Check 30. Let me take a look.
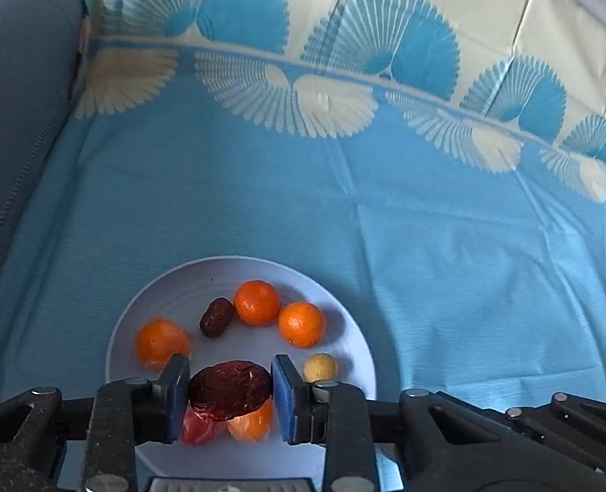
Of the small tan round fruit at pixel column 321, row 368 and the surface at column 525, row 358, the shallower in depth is the small tan round fruit at pixel column 321, row 368.
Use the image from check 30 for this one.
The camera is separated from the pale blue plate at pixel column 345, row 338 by 32.7 centimeters.
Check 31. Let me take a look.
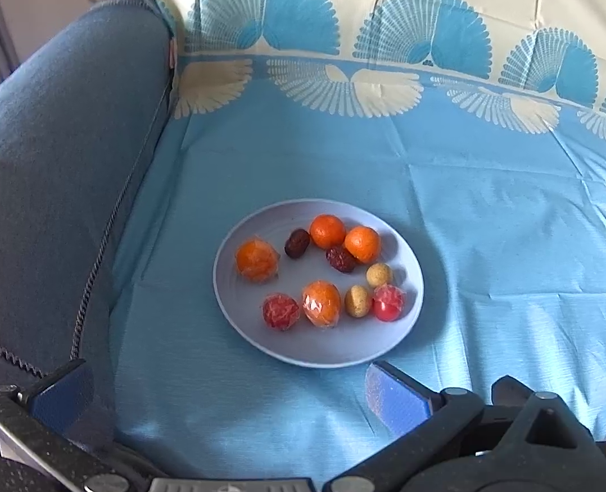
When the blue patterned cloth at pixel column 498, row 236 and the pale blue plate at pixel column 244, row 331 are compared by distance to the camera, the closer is the pale blue plate.
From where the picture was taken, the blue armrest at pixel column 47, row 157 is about 30.8 centimeters away.
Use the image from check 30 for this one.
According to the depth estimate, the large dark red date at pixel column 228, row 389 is 13.2 centimeters from the camera.
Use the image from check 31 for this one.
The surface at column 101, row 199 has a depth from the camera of 36.8 centimeters.
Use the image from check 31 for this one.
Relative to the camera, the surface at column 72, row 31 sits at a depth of 48.4 centimeters.
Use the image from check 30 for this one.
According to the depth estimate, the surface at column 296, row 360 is 31.8 centimeters from the camera.
